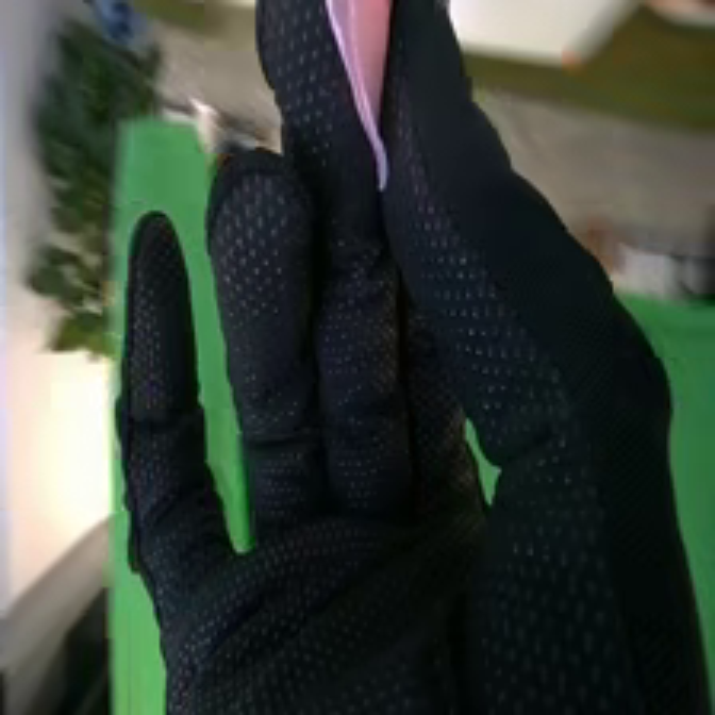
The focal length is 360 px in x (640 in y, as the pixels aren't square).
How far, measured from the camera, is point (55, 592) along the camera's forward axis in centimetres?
265.7

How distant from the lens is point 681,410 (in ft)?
2.541

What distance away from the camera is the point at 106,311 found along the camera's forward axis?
2509 mm

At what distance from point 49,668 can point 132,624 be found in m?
2.643

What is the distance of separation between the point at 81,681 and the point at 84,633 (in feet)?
0.662

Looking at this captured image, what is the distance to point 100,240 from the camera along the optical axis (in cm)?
245.4

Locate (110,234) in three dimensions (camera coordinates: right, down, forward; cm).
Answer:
(-172.4, -46.6, 246.2)

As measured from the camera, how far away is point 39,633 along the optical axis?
8.480ft

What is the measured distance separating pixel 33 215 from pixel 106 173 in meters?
0.444

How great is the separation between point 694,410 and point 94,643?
12.098ft

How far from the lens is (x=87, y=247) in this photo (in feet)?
8.037

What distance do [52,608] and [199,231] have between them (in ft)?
9.749

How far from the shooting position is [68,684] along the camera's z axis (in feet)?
9.184

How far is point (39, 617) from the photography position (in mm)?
2575

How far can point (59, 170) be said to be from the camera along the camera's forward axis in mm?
2382

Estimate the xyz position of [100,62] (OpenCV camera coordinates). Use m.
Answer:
(-1.730, -1.096, 2.378)

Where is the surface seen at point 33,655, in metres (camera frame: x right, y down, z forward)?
(-2.330, 1.207, 2.557)

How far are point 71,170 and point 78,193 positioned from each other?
0.087 metres
